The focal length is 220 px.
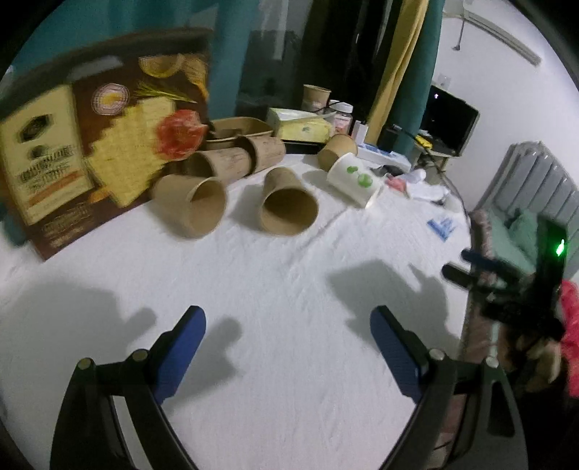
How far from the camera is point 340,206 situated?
361 millimetres

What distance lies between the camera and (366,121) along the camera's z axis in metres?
0.827

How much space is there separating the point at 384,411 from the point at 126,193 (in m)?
0.421

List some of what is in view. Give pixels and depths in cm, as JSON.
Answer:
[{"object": "tomato", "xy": [180, 135], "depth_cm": 27.1}]

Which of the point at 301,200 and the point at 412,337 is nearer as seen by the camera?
the point at 412,337

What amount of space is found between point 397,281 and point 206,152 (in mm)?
321

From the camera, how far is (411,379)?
64mm

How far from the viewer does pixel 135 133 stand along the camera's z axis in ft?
0.701

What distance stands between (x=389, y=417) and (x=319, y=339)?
4.52 inches

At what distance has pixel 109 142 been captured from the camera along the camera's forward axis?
19.0 cm

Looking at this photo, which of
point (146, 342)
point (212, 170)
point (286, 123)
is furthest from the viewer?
point (286, 123)

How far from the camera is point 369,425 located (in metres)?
0.147

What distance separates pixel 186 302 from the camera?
0.677 ft

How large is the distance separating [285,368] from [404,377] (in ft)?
0.444

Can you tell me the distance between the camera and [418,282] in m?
0.278

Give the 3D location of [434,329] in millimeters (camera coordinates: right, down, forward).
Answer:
(193, 109, 229)

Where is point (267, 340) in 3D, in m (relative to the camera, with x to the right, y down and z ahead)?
(-0.018, 0.089, 0.197)

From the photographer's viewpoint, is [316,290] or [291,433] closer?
[291,433]
